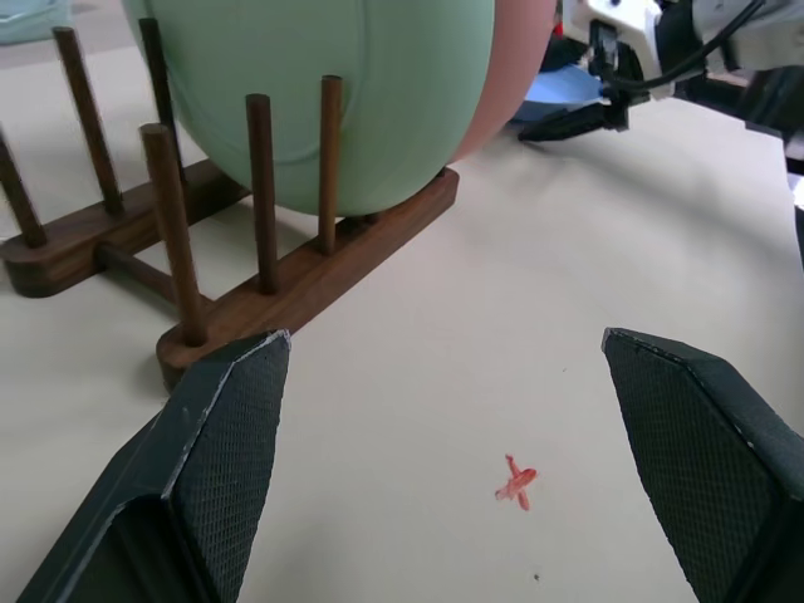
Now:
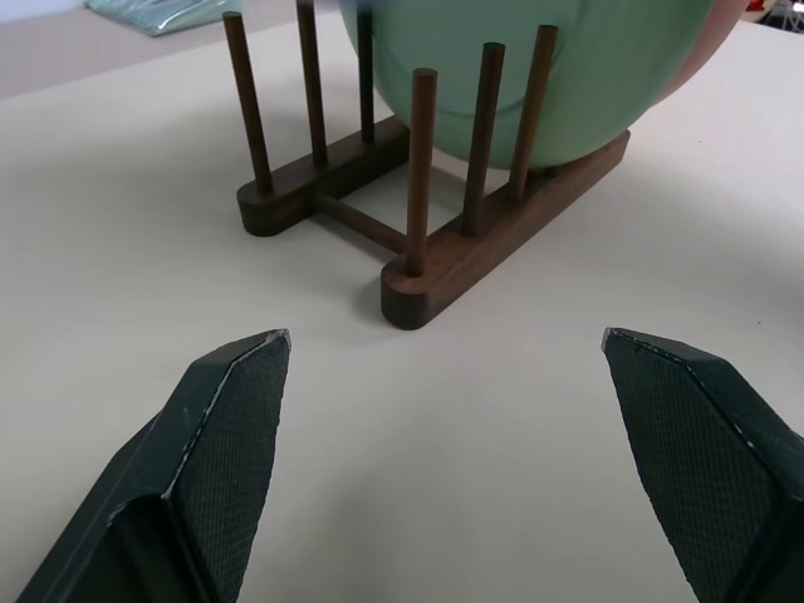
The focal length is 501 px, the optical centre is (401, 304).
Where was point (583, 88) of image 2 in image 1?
[377, 140]
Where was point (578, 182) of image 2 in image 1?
[403, 228]
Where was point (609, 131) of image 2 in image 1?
[415, 181]
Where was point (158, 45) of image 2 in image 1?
out of view
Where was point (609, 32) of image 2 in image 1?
[394, 85]
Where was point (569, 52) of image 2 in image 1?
[358, 103]
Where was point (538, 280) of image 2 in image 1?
[351, 336]
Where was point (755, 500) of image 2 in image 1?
on the gripper
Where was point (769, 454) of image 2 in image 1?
on the gripper
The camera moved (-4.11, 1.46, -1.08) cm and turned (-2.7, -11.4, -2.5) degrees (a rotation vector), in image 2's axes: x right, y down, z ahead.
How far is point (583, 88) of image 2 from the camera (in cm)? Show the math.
In image 1: (377, 140)
Lens distortion: small
Corrected for the turn = (377, 140) rotated by (2.7, 11.4, 2.5) degrees = (486, 113)
Shift in x = 486 − 583 = -97 px
Pixels from centre = 486 − 401 = 85 px
Depth = (focal length × move right − pixels from centre × move ahead) ÷ shift = (501 × (-4.11) − 85 × (-1.08)) ÷ (-97) = (-2059.11 − (-91.8)) ÷ (-97) = -1967.31 ÷ (-97) = 20.3 cm
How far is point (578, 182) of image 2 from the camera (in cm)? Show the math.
In image 1: (403, 228)
Lens distortion: small
Corrected for the turn = (403, 228) rotated by (2.7, 11.4, 2.5) degrees = (509, 204)
Shift in x = 509 − 578 = -69 px
Pixels from centre = 509 − 401 = 108 px
Depth = (focal length × move right − pixels from centre × move ahead) ÷ shift = (501 × (-4.11) − 108 × (-1.08)) ÷ (-69) = (-2059.11 − (-116.64)) ÷ (-69) = -1942.47 ÷ (-69) = 28.2 cm
